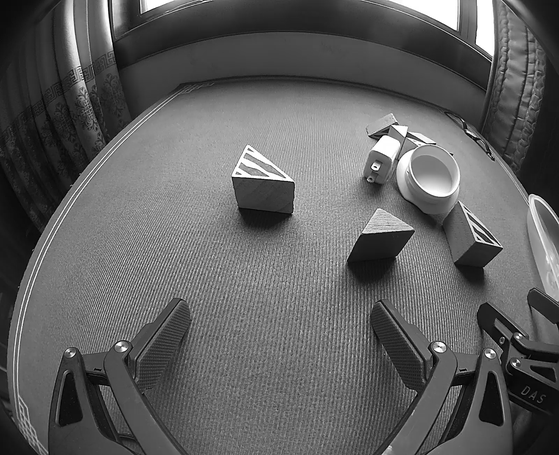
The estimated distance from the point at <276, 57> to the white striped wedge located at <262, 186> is 43.9 cm.
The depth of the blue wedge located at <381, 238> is 10.7 cm.
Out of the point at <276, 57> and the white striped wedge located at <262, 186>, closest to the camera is the white striped wedge located at <262, 186>.
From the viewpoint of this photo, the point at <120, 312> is 10.3 cm away.
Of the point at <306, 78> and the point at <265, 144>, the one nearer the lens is the point at <265, 144>.
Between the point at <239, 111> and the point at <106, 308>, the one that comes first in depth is the point at <106, 308>.
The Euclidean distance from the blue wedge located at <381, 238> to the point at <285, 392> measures 9.3 cm.
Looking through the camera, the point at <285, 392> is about 8.4 cm away.
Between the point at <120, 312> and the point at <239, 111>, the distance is 27.9 cm.
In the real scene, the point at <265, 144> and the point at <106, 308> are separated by 20.1 cm, point to point.
